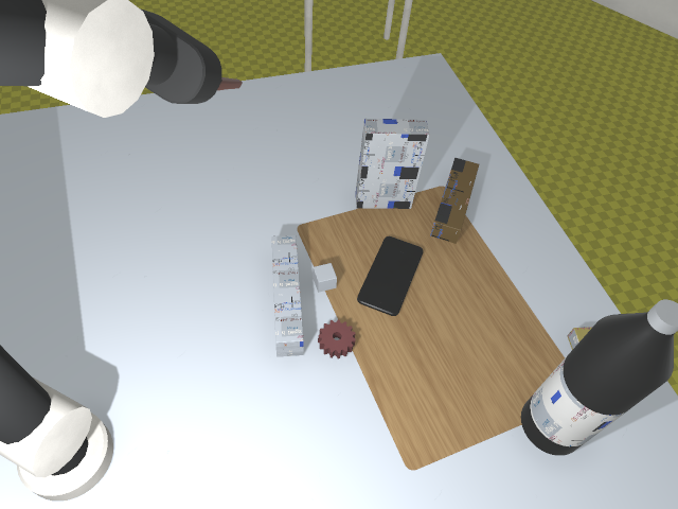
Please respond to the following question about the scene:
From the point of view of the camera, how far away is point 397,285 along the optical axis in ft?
2.934

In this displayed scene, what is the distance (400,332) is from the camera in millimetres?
853

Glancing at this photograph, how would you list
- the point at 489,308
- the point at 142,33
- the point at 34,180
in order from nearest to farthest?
the point at 142,33, the point at 489,308, the point at 34,180

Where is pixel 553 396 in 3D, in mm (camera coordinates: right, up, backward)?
(265, -175, -681)

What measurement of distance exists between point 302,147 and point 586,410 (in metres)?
0.692

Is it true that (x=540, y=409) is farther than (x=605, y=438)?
No

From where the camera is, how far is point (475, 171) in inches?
40.09

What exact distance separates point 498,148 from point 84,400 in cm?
86.8

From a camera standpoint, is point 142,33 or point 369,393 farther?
point 369,393

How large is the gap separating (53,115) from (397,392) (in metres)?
0.864

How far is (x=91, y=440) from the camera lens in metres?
0.696

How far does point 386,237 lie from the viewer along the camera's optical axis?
37.57 inches

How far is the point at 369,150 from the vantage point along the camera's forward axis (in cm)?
88.4

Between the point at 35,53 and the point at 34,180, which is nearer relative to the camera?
the point at 35,53

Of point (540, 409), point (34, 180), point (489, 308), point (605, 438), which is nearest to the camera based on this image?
point (540, 409)

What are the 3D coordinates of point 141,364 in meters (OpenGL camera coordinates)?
(-0.286, -0.159, -0.797)

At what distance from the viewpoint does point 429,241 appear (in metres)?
0.963

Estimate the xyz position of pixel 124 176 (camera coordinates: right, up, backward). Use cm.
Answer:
(-39.4, 14.3, -101.1)

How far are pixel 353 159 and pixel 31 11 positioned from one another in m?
0.761

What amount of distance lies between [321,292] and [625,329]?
1.499 feet

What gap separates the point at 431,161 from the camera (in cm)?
108.2

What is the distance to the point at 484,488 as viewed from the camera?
724mm

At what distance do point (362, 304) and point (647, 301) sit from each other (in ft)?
4.508
